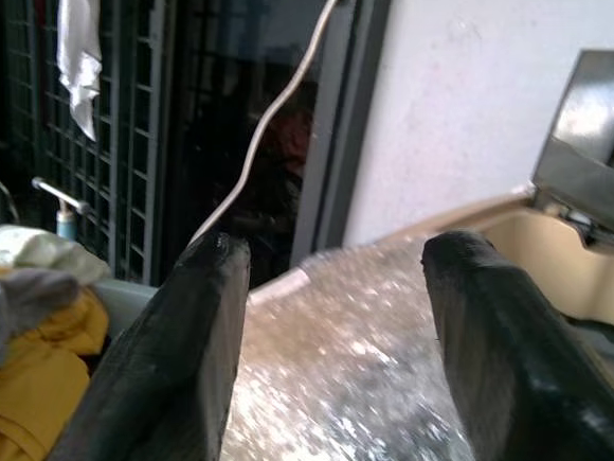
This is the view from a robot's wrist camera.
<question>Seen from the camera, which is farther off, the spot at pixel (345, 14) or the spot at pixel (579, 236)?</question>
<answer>The spot at pixel (345, 14)</answer>
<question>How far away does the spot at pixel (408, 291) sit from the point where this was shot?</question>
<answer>~209 millimeters</answer>
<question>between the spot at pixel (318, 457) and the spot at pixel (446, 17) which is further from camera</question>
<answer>The spot at pixel (446, 17)</answer>
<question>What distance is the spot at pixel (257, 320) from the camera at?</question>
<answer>~215 millimeters</answer>
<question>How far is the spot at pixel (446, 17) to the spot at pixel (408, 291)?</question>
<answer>~589 millimeters</answer>
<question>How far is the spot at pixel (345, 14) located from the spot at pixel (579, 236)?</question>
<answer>~535 millimeters</answer>
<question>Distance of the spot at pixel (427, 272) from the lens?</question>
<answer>~101 millimeters</answer>
